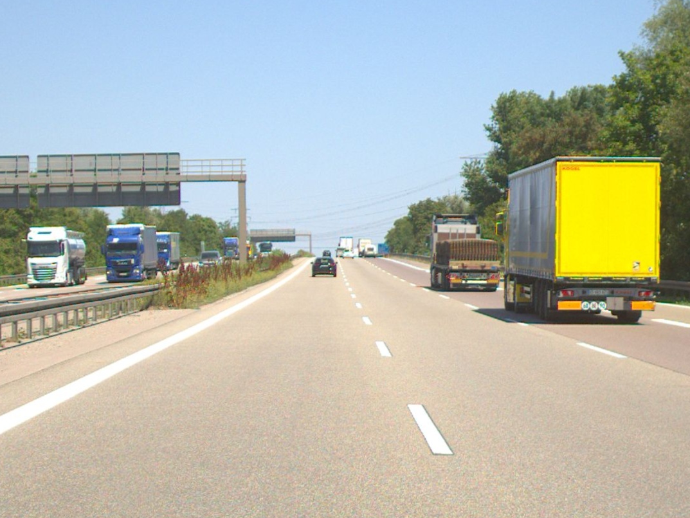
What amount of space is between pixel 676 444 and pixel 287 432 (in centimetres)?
343

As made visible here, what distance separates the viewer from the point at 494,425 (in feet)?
66.6

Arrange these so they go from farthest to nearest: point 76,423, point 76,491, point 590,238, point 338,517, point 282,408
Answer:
point 590,238 > point 282,408 > point 76,423 > point 76,491 > point 338,517

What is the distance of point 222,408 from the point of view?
2253cm

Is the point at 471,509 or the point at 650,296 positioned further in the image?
the point at 650,296

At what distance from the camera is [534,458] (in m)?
17.1

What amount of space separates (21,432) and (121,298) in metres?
32.9

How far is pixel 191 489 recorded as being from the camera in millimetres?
14536

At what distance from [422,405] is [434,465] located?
21.5ft

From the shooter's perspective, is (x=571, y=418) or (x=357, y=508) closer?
(x=357, y=508)

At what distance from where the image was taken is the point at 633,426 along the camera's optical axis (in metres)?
20.3

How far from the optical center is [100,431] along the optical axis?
63.7 ft

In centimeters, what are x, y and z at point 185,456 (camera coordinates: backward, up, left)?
(-1696, -151, 123)

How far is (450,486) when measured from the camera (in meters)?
14.9

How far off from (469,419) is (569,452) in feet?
11.2

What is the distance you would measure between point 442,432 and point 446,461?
8.59ft

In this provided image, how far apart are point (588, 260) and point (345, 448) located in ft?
115

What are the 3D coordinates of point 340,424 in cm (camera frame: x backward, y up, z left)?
(-2040, -152, 4)

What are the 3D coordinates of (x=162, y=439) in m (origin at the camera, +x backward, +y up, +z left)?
(-18.60, -1.51, 1.54)

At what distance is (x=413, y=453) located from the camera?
17.4 metres

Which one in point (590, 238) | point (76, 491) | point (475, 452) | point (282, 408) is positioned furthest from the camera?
point (590, 238)

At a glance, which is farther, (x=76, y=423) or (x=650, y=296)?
(x=650, y=296)

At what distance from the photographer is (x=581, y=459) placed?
17175 millimetres
